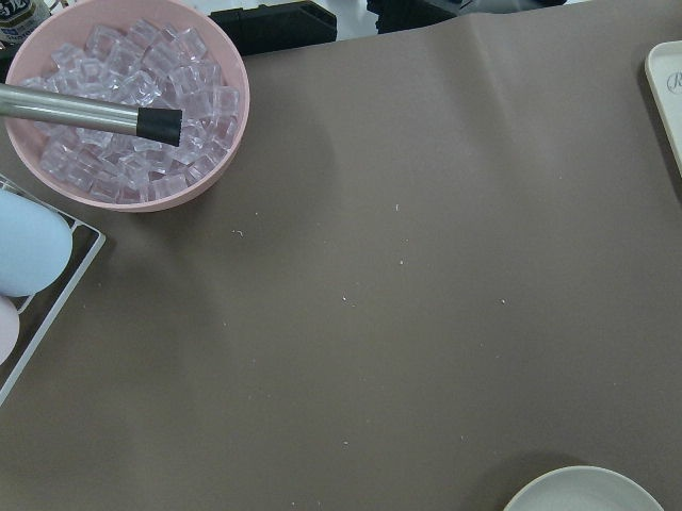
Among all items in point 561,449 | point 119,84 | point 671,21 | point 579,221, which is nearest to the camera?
point 119,84

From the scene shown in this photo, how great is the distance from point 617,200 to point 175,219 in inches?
18.91

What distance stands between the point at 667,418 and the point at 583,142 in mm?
311

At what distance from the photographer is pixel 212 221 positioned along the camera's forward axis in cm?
49.7

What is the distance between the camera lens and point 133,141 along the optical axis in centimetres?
44.8

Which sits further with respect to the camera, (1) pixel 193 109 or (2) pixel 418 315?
(2) pixel 418 315

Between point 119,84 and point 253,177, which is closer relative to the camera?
point 119,84

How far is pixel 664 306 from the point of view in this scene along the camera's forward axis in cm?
53.6

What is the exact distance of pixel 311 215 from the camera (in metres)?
0.510

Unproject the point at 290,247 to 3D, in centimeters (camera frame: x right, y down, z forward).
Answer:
(-5.2, -1.1, 50.1)

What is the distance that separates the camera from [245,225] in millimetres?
500

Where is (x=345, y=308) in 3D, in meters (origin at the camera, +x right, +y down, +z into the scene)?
(0.004, 0.050, 0.495)

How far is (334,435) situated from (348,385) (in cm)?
4.8

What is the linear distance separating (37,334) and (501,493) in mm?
455

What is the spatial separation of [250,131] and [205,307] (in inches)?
7.47

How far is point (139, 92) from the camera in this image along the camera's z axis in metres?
0.451

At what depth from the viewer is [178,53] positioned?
45.9cm

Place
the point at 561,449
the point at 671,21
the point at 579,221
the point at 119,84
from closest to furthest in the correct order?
the point at 119,84, the point at 561,449, the point at 579,221, the point at 671,21

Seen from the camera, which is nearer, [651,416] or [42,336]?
[42,336]

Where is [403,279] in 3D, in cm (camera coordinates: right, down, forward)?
(6.3, 2.2, 50.8)

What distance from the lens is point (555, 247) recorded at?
53.5 cm

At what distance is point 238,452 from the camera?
45.4 centimetres

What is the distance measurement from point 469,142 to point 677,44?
11.97 inches
